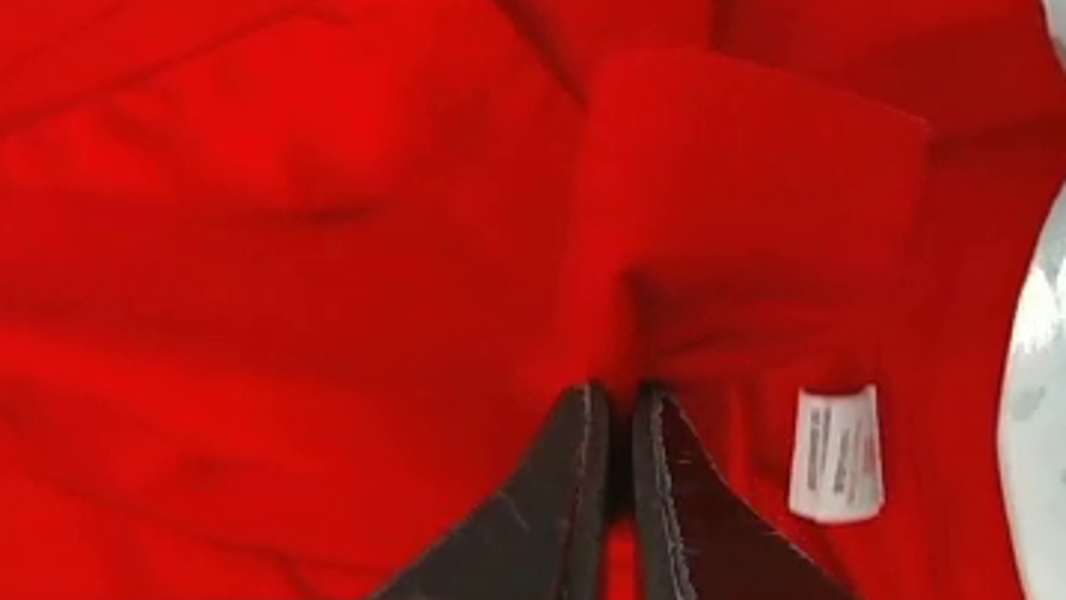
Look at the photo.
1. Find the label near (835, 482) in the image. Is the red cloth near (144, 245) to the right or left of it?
left
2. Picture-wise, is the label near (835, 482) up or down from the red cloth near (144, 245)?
down
